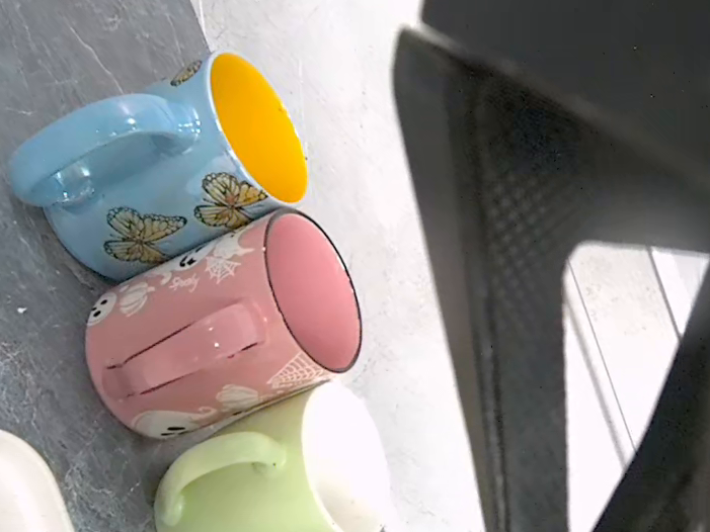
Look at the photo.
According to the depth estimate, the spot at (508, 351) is 3 inches from the camera.
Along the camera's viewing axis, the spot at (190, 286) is 14 inches out.
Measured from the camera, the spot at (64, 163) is 13 inches away.
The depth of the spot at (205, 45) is 24 inches.
